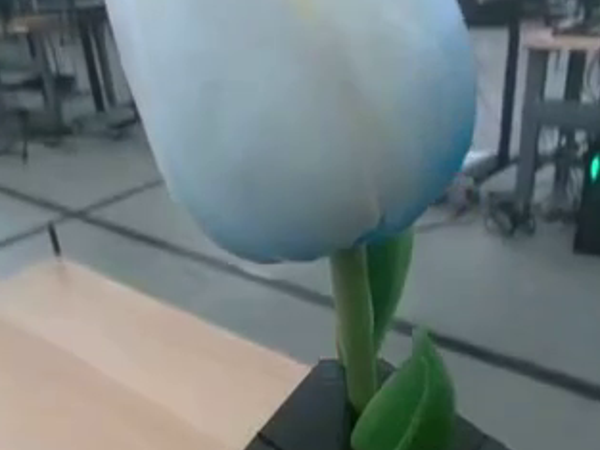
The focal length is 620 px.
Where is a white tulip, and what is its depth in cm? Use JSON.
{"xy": [290, 83], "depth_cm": 7.2}
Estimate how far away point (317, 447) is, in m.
0.071
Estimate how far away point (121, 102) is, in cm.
493.9
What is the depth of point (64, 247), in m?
3.074
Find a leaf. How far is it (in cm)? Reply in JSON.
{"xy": [401, 429], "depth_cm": 7.7}
